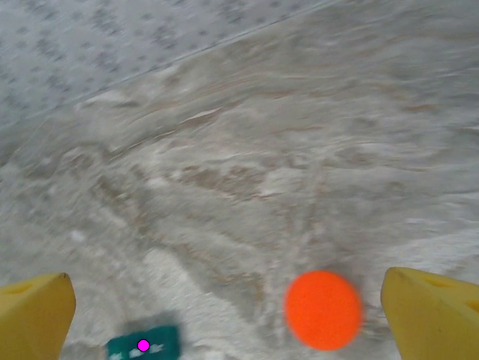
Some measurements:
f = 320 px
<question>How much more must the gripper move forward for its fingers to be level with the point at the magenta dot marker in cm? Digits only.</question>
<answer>15.9</answer>
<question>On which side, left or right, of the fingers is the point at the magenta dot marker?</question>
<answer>left</answer>
